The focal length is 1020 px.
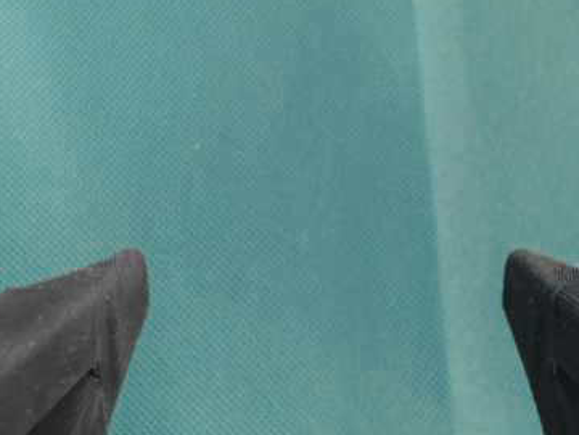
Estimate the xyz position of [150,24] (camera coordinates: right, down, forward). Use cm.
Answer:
(-3.5, -4.9, 26.1)

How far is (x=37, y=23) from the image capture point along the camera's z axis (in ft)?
0.849

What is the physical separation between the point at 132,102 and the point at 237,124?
0.027m

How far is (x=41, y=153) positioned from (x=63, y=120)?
0.033ft

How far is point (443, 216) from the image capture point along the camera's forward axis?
254mm

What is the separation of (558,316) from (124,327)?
67 mm

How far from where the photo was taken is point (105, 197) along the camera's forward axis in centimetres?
24.9

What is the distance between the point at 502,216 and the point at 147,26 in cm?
10.2

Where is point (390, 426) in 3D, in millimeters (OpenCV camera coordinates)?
(24, 49, 241)

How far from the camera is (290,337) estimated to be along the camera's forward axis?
0.244 m

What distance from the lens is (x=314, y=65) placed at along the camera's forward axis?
26.1 centimetres

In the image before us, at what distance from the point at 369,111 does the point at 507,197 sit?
4.1cm

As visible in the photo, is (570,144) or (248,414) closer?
(248,414)

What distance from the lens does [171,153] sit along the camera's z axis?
0.253 meters

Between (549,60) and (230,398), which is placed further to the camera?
(549,60)

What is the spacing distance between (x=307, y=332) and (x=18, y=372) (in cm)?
13.3

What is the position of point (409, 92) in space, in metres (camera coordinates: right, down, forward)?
(0.030, -0.032, 0.261)

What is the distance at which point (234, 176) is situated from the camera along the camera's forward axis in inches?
9.95

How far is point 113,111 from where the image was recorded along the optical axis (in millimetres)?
255

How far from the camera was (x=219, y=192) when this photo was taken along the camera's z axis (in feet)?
0.826
